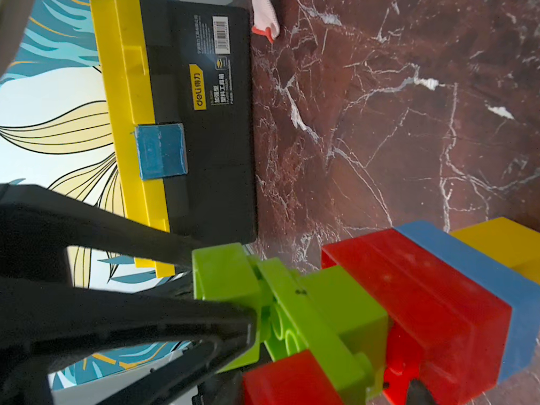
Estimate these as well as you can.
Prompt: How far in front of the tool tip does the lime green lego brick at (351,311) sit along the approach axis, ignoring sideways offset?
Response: 0.024m

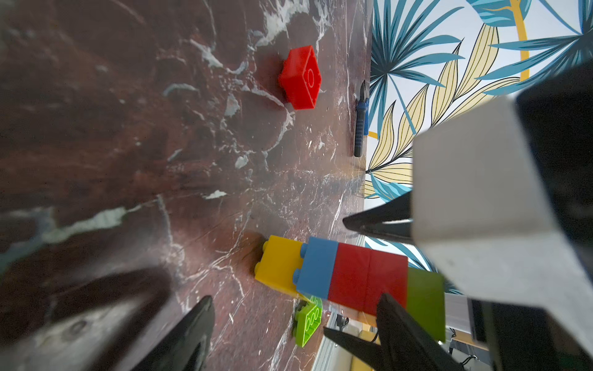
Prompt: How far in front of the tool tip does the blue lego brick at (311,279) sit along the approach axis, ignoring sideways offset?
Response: 0.022m

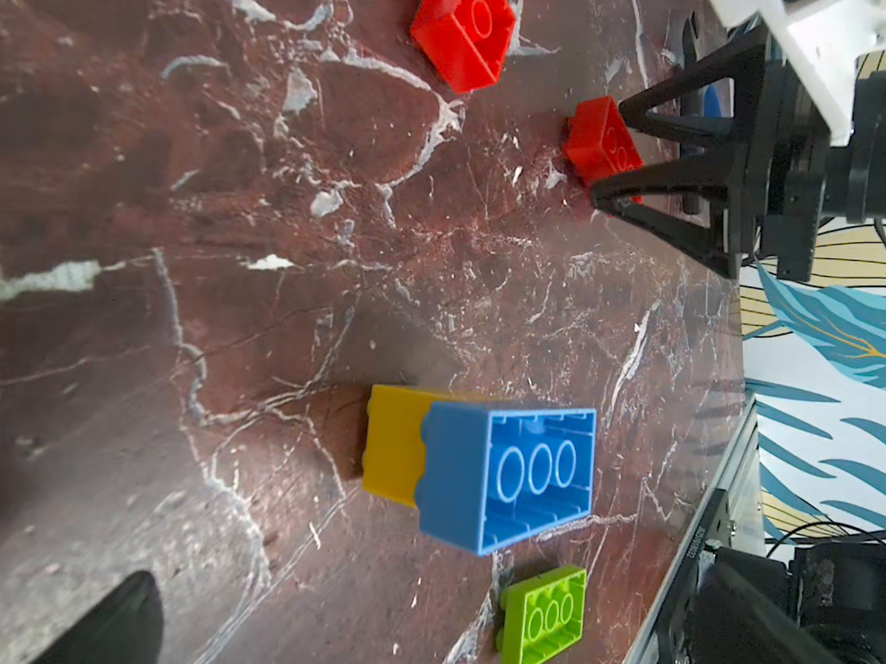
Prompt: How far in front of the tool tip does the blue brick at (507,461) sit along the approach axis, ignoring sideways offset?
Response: 0.048m

